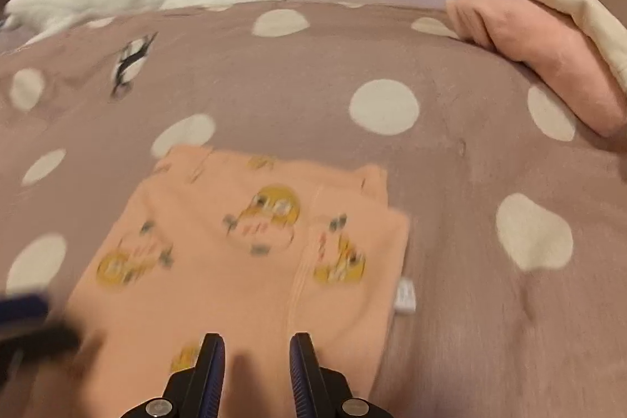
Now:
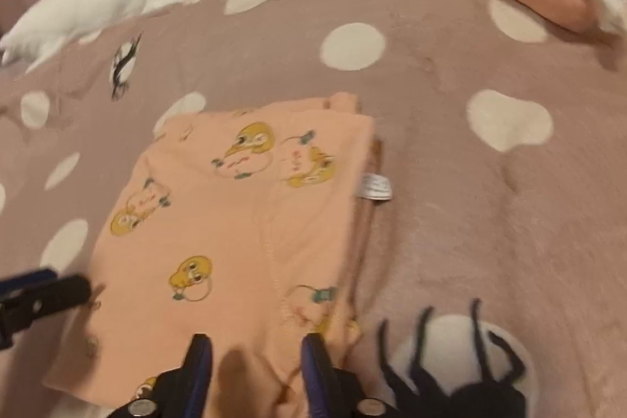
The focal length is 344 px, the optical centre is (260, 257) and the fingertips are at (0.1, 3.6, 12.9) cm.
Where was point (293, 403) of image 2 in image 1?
out of view
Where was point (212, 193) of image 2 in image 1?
[223, 264]
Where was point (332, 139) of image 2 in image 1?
[366, 234]
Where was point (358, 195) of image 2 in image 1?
[390, 312]
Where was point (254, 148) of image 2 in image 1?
[275, 218]
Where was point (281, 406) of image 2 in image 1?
out of view
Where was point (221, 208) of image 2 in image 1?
[235, 288]
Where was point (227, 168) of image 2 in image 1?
[242, 234]
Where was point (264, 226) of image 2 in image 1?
[285, 325]
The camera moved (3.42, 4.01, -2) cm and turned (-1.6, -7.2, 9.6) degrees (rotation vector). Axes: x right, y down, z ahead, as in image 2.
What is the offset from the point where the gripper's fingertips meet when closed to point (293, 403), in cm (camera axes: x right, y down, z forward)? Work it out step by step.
Match in image 1: out of view, so can't triangulate
Estimated depth ≈ 12.5 cm
Right of the camera ≈ 1.3 cm
Down from the camera ≈ 5.7 cm
Offset = (right, down, depth) − fingertips = (1.3, 5.7, 12.5) − (0.1, 3.6, 12.9) = (1.2, 2.1, -0.4) cm
Is that point where the fingertips would close? no
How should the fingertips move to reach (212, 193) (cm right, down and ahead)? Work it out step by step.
Match in image 1: (223, 264)
Lens distortion: small
Without the rotation = (223, 264) rotated by (1.6, 7.2, -9.6) degrees = (267, 257)
Shift in y = 257 − 193 = 64 px
Pixels from centre = 257 − 257 = 0 px
Depth = (focal length × move down − pixels from centre × move ahead) / shift = (344 × 4.01 − 0 × (-2)) / 64 = (1379.44 − 0) / 64 = 1379.44 / 64 = 21.6 cm
Right of the camera = (x − centre x) × depth / focal length = (212 − 260) × 21.6 / 344 = -3.0 cm
Down from the camera = (y − centre y) × depth / focal length = (193 − 257) × 21.6 / 344 = -4.0 cm
Offset = (right, down, depth) − fingertips = (-3.0, -4.0, 21.6) − (0.1, 3.6, 12.9) = (-3.1, -7.6, 8.7) cm
Is that point where the fingertips would close? no
